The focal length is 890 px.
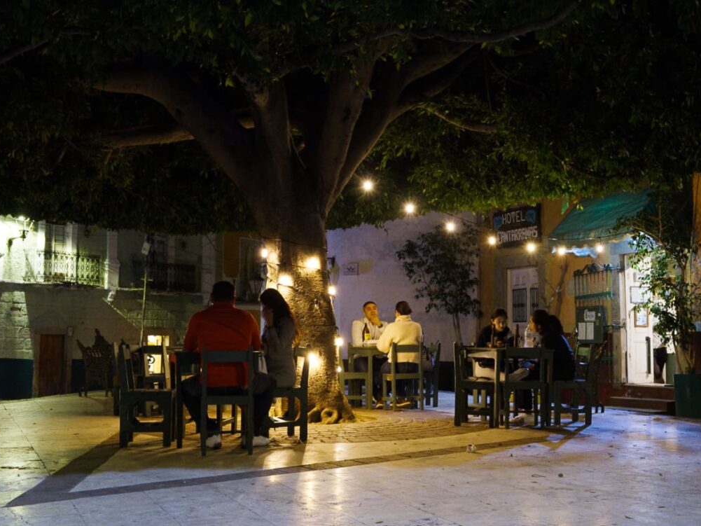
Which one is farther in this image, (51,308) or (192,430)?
(51,308)

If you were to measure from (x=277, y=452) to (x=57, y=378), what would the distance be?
2116 centimetres

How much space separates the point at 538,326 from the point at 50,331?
19611 mm

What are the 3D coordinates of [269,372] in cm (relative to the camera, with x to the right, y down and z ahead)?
(-81, 110, 897)

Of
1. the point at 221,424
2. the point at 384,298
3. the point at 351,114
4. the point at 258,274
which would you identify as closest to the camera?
the point at 221,424

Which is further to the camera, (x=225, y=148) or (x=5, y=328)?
(x=5, y=328)

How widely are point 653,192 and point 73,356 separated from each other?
63.4ft

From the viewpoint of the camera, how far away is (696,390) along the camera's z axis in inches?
505

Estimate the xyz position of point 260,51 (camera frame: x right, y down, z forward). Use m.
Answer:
(-0.91, -2.13, 8.99)

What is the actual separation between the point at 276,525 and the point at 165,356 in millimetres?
5698

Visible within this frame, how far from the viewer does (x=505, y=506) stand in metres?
5.57

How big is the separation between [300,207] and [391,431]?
2.97 m

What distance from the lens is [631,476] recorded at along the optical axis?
22.2 feet

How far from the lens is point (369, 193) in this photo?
14.6 meters

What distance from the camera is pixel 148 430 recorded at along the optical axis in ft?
28.0

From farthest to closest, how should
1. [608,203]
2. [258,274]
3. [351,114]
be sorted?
[258,274] → [608,203] → [351,114]

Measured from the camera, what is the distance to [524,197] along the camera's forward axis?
1316cm

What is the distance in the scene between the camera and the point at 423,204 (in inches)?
580

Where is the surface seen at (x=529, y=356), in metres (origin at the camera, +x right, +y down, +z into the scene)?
(2.02, 1.06, 10.14)

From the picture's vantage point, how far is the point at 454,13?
8.60 metres

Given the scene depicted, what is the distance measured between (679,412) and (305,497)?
29.0ft

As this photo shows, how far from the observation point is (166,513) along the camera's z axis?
534cm
